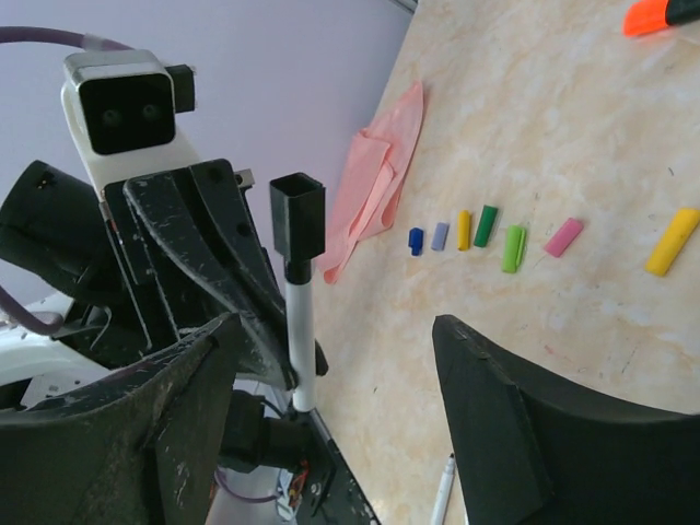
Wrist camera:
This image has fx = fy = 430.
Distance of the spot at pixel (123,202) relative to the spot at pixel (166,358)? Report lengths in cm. About 12.9 cm, straight-line.
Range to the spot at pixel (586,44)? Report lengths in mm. That's 373 mm.
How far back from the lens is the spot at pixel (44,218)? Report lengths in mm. Around 246 mm.
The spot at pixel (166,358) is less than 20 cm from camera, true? Yes.
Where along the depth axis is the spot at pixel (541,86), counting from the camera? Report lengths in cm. It's about 40.8 cm away.
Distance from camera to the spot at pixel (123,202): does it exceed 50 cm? No.
